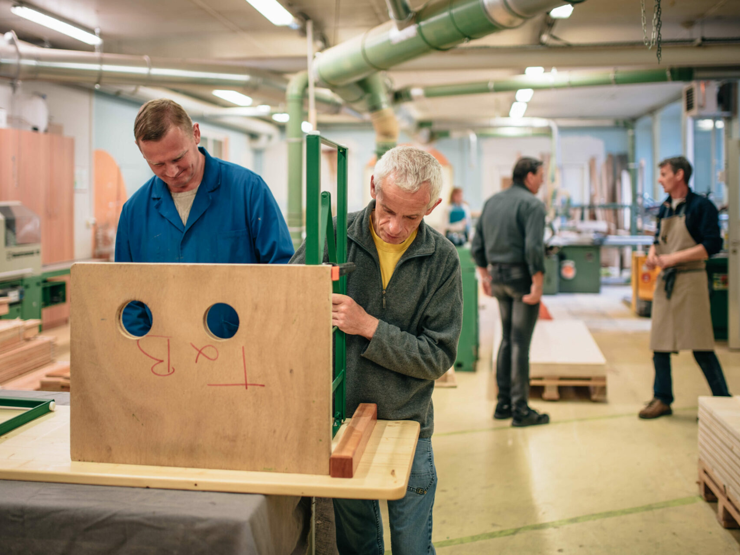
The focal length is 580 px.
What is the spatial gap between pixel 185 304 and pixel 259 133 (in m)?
12.4

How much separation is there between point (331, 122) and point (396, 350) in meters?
12.5

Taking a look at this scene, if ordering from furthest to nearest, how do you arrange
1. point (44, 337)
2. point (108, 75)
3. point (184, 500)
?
point (108, 75)
point (44, 337)
point (184, 500)

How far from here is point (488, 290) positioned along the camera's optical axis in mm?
3923

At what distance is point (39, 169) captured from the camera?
649cm

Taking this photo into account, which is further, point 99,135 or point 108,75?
point 99,135

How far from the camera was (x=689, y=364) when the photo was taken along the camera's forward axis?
16.7 feet

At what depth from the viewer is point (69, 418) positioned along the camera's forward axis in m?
1.37

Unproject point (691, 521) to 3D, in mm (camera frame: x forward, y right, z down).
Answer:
(2553, 1412, 1070)

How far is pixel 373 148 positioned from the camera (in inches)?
533

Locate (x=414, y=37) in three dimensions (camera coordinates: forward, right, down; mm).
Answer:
(4368, 334, -1795)

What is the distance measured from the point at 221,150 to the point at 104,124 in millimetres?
3603

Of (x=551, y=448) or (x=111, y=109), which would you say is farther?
(x=111, y=109)

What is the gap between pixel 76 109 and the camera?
24.9 feet

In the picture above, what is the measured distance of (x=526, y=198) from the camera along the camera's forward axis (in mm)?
3623

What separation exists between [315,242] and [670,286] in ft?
10.4

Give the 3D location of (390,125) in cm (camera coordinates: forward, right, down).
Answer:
(685, 24, -178)

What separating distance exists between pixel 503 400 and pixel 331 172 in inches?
418

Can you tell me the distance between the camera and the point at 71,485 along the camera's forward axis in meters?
1.13

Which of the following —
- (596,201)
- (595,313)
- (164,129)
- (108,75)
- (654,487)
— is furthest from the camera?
(596,201)

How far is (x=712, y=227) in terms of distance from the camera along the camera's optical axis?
11.3ft

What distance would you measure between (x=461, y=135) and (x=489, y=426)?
375 inches

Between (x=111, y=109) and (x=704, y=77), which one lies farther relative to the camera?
(x=111, y=109)
